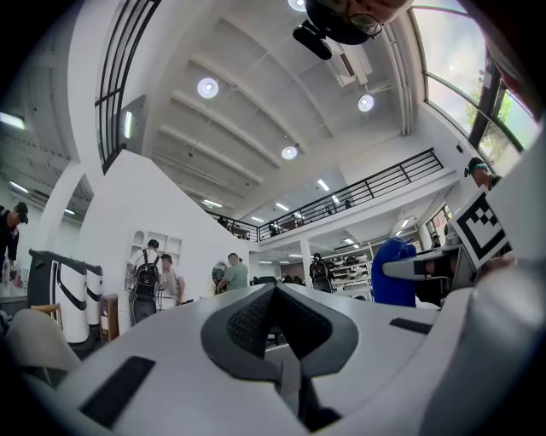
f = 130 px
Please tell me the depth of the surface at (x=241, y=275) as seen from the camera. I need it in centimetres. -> Roughly 231.9 centimetres
